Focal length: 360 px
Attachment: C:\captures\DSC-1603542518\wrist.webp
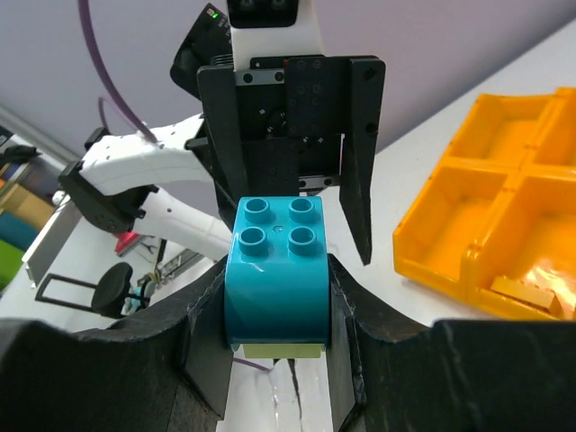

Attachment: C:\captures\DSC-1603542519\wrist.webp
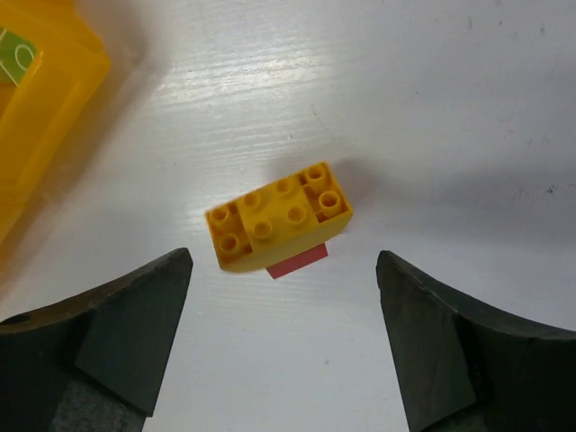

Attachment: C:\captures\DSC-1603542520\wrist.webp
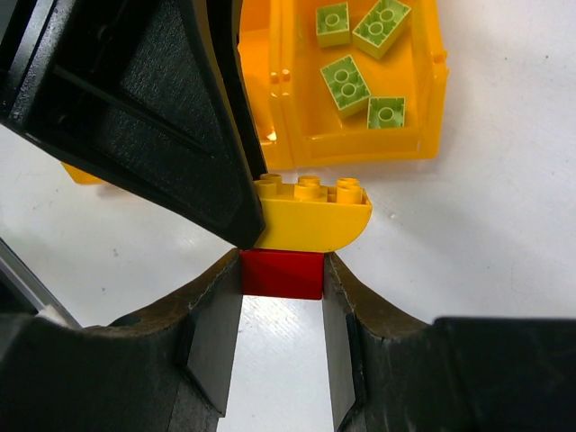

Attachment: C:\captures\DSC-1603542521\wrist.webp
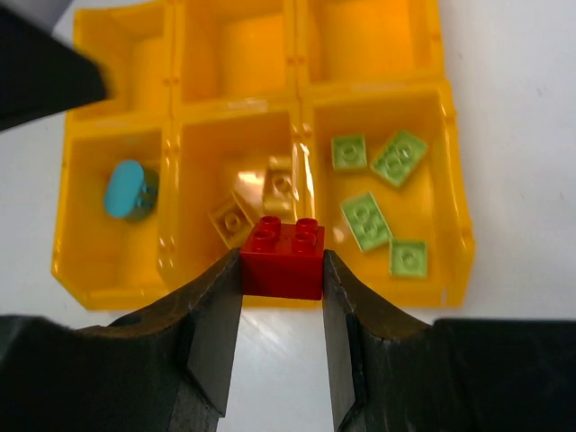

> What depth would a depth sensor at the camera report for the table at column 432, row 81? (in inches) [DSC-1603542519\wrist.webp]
6.4
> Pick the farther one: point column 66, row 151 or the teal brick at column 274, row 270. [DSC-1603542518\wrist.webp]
point column 66, row 151
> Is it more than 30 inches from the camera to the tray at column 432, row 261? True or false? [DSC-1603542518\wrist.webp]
False
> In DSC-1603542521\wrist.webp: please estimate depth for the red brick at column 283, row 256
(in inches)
5.3
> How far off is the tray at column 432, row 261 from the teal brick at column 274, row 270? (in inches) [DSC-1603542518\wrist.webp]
19.1
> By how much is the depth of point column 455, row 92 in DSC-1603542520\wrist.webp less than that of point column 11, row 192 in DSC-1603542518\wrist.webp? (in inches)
81.9
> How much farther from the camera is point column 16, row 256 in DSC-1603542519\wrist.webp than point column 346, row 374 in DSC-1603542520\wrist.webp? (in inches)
8.2
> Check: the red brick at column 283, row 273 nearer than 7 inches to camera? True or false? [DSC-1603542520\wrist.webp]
True
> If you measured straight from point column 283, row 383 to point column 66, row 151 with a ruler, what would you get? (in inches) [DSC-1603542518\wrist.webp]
24.8
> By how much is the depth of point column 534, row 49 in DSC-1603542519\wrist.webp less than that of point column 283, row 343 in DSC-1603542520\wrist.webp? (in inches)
6.6
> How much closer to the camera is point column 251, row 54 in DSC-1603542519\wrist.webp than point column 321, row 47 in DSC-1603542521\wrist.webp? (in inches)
7.4
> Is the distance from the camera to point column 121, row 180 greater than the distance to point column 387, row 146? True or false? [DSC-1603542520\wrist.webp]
False
